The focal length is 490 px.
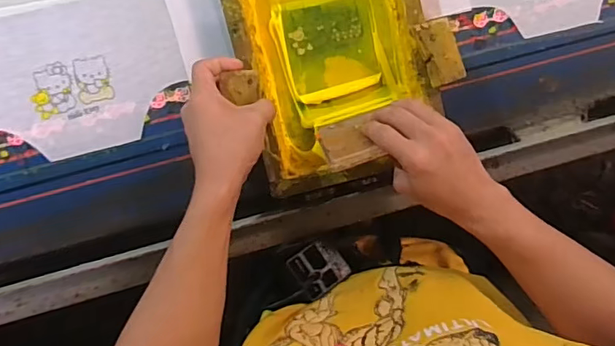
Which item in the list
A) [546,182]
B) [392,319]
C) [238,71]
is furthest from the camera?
[546,182]

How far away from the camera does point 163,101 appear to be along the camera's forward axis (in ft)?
1.845

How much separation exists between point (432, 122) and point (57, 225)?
0.430 m

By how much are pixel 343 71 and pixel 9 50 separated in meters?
0.352

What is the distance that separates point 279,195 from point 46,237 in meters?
0.270

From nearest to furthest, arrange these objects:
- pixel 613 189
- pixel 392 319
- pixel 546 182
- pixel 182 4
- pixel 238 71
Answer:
1. pixel 392 319
2. pixel 238 71
3. pixel 182 4
4. pixel 613 189
5. pixel 546 182

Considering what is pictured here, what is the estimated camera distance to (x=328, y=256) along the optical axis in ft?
1.818

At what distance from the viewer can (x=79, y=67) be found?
0.561 m

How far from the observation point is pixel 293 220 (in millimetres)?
578

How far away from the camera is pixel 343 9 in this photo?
552mm

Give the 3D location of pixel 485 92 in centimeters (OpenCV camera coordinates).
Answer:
(21.9, -9.9, 56.8)

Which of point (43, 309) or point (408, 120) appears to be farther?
point (43, 309)

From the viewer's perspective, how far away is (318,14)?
55.3 centimetres

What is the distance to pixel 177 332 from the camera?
439mm

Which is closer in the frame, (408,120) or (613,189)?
(408,120)

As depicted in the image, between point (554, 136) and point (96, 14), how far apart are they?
21.08 inches

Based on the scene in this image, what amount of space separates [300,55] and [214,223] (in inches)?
8.63

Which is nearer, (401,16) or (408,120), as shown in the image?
(408,120)

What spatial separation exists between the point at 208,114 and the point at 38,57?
0.230 meters

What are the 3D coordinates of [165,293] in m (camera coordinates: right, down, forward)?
(-0.120, 0.104, 0.443)

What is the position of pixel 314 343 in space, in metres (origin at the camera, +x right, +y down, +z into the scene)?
(0.008, 0.137, 0.395)

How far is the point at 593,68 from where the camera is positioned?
560 mm

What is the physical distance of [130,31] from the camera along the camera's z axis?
558 mm
